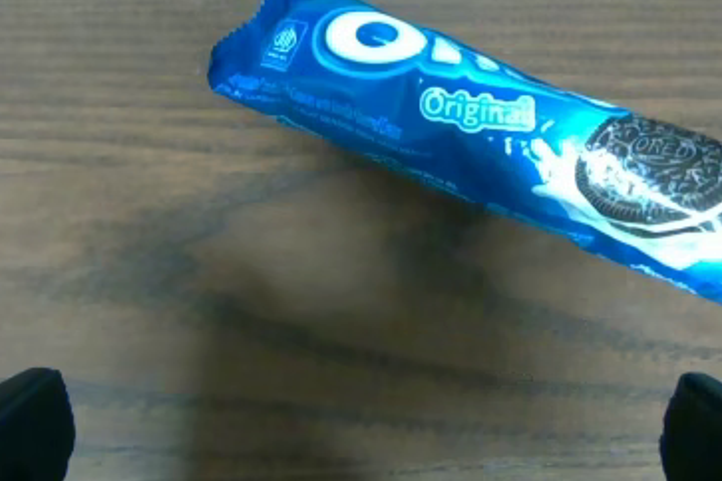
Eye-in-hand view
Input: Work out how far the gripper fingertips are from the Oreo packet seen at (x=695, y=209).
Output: roughly 11.5 centimeters
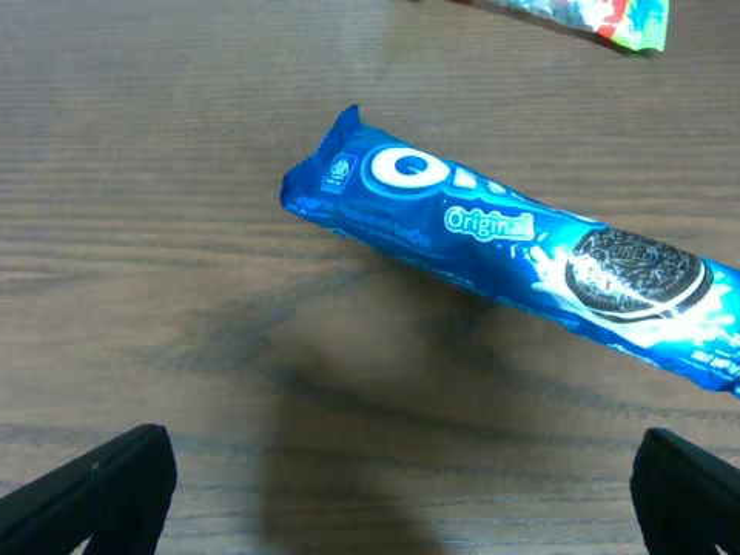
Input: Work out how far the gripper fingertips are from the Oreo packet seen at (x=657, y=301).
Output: roughly 11.5 centimeters
